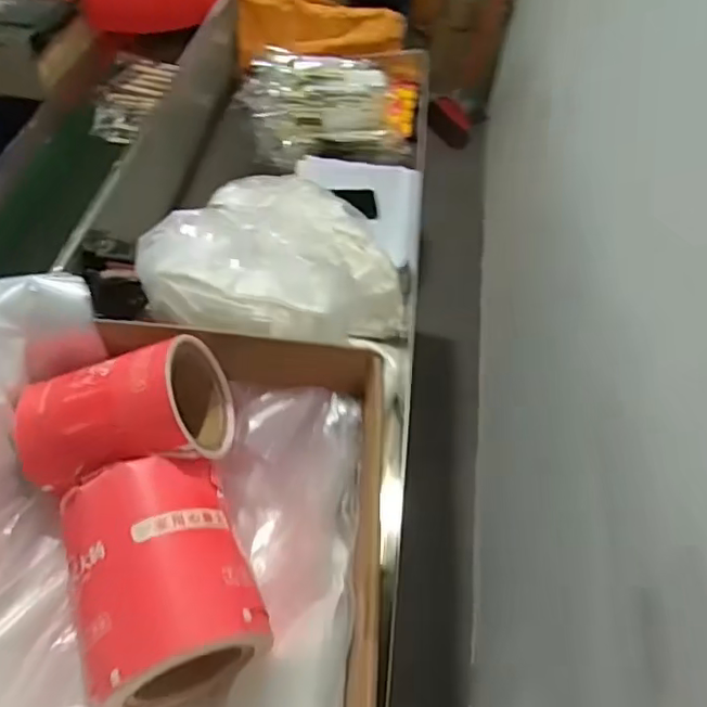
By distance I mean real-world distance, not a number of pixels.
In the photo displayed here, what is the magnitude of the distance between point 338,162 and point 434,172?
4.737ft

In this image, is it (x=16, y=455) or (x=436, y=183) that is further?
(x=436, y=183)

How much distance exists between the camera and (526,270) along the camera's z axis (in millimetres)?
1696

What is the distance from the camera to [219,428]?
554mm

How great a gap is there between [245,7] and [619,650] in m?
1.517

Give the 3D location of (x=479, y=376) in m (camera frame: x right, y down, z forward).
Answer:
(0.382, 0.070, 1.909)

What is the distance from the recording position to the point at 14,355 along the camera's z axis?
1.720ft

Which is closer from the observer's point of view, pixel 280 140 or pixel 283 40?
pixel 280 140

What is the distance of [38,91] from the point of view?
1604 mm

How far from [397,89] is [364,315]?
0.717 m

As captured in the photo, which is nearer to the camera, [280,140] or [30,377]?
[30,377]

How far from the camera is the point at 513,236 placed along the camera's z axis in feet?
5.938

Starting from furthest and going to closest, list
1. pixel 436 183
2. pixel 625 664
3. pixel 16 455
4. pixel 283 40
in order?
pixel 436 183, pixel 283 40, pixel 625 664, pixel 16 455

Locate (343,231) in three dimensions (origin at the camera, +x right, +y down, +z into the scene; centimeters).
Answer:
(-1.5, -18.0, 92.9)

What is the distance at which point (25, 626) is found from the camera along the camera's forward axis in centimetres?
46.4

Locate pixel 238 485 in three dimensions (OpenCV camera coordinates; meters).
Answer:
(-0.108, 0.123, 0.588)

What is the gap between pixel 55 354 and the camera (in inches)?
21.11

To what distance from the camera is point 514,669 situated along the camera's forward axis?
1.085 metres

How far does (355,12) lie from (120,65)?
2.012 feet

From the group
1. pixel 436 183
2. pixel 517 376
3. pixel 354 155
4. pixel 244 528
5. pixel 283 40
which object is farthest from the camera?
pixel 436 183

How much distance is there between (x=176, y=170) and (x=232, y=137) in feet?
0.818

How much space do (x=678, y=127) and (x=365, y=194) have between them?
1.876 ft

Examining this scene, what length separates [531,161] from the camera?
1.766 m
